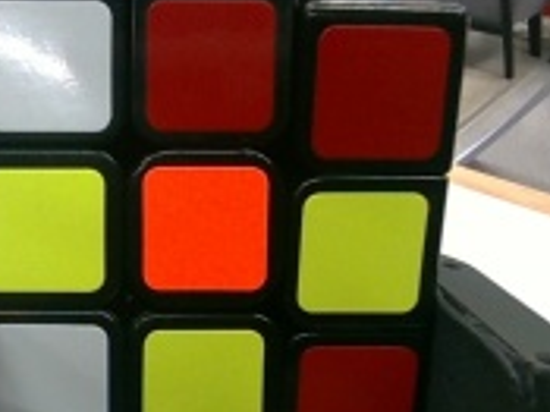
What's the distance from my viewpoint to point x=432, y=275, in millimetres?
86 millimetres

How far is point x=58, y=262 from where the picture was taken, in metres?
0.077 metres

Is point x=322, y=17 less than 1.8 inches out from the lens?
No

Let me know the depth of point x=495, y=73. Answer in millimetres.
3377 millimetres

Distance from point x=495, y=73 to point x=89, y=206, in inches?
137.5 inches

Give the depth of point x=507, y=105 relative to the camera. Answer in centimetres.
296.6 centimetres

